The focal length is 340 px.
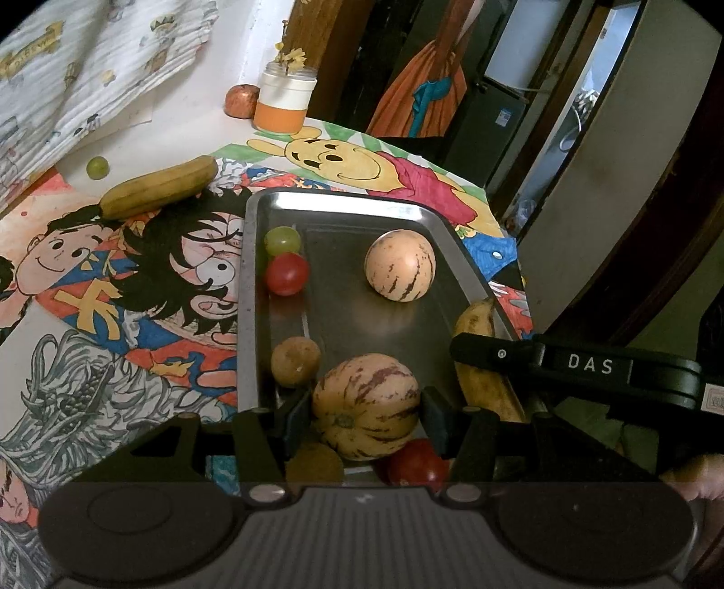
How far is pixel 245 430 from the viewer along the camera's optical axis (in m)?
0.087

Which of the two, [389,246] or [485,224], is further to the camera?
[485,224]

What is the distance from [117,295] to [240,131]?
0.352m

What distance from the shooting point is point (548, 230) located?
135.3 centimetres

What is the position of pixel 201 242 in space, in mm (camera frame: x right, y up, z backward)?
(-129, 57, -238)

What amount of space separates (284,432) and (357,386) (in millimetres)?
41

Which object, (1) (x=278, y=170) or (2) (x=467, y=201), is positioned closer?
(1) (x=278, y=170)

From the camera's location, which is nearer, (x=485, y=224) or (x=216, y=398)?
(x=216, y=398)

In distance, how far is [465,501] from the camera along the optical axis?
55 millimetres

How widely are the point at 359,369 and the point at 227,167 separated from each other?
305 millimetres

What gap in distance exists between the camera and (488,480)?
2.43 inches

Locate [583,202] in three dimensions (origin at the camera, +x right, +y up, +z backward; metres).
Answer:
(0.889, 0.455, -1.108)

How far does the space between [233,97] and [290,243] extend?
37.6 centimetres

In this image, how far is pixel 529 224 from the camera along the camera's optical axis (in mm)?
1551

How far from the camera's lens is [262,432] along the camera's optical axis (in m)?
0.087

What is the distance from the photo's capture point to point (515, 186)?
2105 millimetres

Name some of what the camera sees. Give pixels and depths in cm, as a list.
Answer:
- rectangular shiny metal tray [257, 290]: 21.1 cm
- orange-and-white jar [284, 99]: 39.9 cm
- lone green grape [97, 167]: 24.2 cm
- brown kiwi [295, 367]: 17.1 cm

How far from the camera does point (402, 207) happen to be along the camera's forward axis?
0.344 metres
